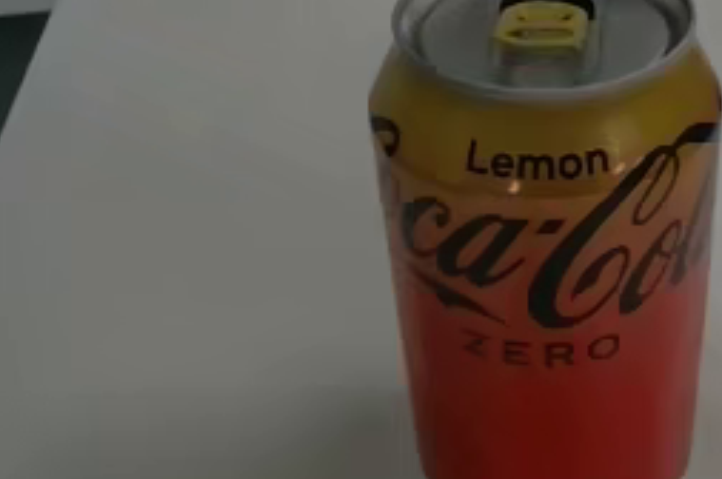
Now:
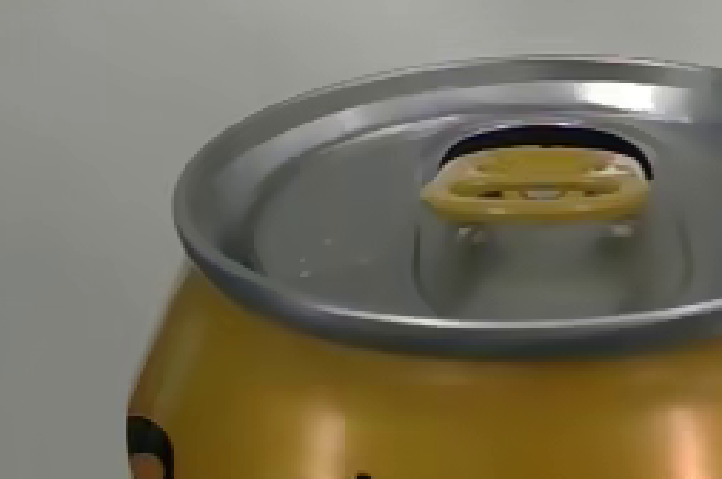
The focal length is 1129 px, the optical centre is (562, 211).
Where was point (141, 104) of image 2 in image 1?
[347, 84]
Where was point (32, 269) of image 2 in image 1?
[212, 190]
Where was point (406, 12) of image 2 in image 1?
hidden
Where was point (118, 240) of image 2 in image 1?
[305, 183]
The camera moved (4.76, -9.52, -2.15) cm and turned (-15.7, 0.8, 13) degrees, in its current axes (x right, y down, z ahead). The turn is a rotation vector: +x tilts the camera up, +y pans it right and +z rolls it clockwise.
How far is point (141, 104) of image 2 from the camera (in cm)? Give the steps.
Same point in image 1: (347, 84)
Lens distortion: small
Without the rotation = (347, 84) rotated by (15.7, -0.8, -13) degrees = (255, -187)
Shift in y = -187 − 104 = -291 px
Pixels from centre = -187 − 211 = -398 px
Depth = (focal length × move down − pixels from centre × move ahead) / shift = (1129 × (-9.52) − (-398) × (-2.15)) / (-291) = (-10748.08 − 855.7) / (-291) = -11603.78 / (-291) = 39.9 cm
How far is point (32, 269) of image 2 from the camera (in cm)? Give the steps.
Same point in image 1: (212, 190)
Lens distortion: small
Without the rotation = (212, 190) rotated by (15.7, -0.8, -13) degrees = (151, -41)
Shift in y = -41 − 269 = -310 px
Pixels from centre = -41 − 211 = -252 px
Depth = (focal length × move down − pixels from centre × move ahead) / shift = (1129 × (-9.52) − (-252) × (-2.15)) / (-310) = (-10748.08 − 541.8) / (-310) = -11289.88 / (-310) = 36.4 cm
